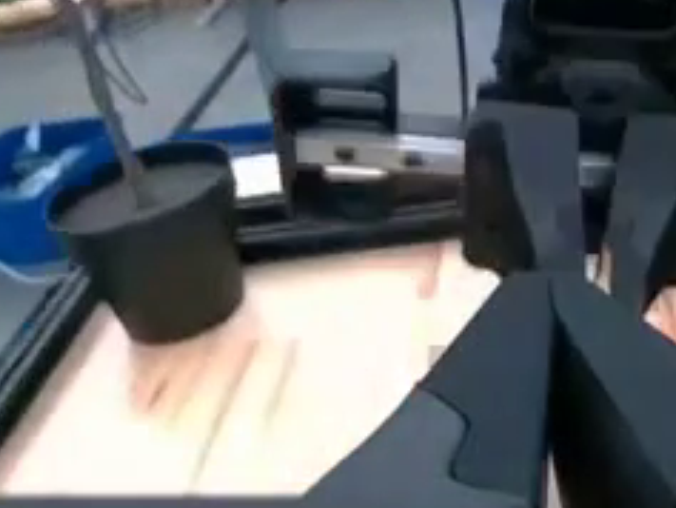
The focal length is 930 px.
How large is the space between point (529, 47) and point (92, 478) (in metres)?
0.37

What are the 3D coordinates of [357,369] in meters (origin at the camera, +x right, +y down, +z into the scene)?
(0.013, 0.066, 0.547)

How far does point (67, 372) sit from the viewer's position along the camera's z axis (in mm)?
623

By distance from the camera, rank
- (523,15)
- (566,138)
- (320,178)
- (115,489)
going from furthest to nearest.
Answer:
(115,489), (320,178), (523,15), (566,138)

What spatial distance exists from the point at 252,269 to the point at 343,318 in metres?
0.10

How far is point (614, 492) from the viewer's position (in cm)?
7.5

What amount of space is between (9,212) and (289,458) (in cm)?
227.1

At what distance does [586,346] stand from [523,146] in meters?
0.16

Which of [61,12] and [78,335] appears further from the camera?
[78,335]

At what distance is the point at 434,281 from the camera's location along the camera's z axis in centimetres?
60.5

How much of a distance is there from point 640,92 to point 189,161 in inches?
17.21

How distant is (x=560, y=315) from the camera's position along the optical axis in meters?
0.09

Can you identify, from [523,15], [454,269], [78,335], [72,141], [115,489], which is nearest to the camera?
[523,15]

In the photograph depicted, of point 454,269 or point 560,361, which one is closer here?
point 560,361

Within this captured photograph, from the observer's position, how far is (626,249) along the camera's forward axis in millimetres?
220

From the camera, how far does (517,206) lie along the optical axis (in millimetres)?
230

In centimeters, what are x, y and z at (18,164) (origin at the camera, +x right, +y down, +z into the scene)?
(-95.3, -27.9, 292.7)

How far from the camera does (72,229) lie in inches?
22.75

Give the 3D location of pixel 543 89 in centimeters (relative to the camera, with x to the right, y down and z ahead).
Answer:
(5.8, -4.6, 25.1)

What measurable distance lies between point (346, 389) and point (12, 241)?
2269 millimetres

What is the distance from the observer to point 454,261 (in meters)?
0.62

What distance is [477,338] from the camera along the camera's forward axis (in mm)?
86

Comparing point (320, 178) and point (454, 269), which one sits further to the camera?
point (454, 269)
